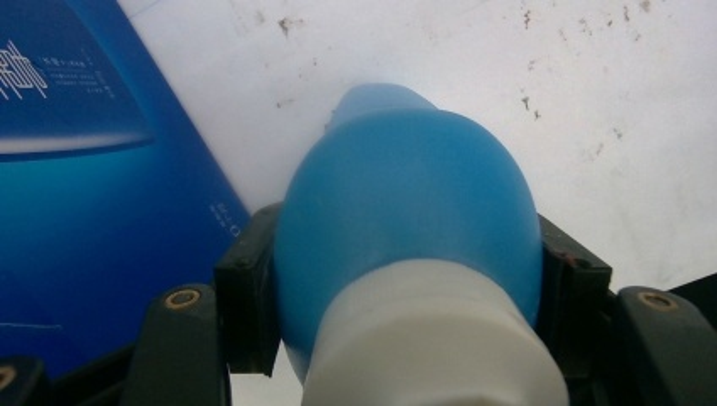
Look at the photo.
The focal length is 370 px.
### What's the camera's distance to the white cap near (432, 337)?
~4.9 cm

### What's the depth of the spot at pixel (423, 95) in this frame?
~20.7 cm

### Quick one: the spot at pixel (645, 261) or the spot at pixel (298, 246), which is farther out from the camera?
the spot at pixel (645, 261)

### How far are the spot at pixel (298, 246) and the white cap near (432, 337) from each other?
~3.7 cm

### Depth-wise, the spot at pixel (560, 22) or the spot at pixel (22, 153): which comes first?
the spot at pixel (22, 153)

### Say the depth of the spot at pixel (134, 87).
~17.2 cm

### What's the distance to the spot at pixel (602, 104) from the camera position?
~20.8 cm

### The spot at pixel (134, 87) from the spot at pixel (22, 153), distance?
~7.7 cm

